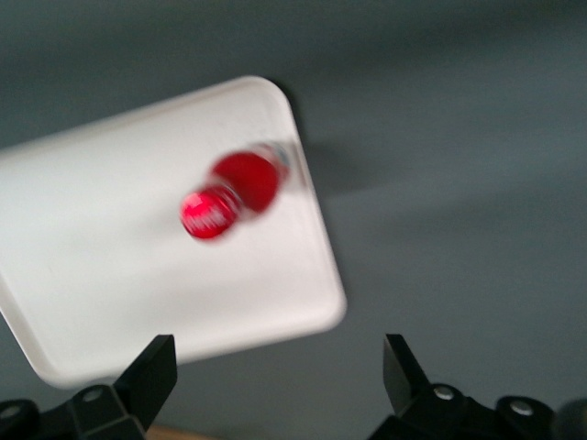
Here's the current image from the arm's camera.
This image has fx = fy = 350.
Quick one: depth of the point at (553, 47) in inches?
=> 12.1 in
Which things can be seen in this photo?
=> A white tray, a small bottle with a red cap and the black gripper fingers are in view.
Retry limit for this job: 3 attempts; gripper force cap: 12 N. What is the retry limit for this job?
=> 3 attempts
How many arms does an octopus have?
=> An octopus has eight arms.
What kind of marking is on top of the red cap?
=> Pale, blurry lettering
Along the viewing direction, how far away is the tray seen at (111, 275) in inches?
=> 15.0 in
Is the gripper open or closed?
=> Open
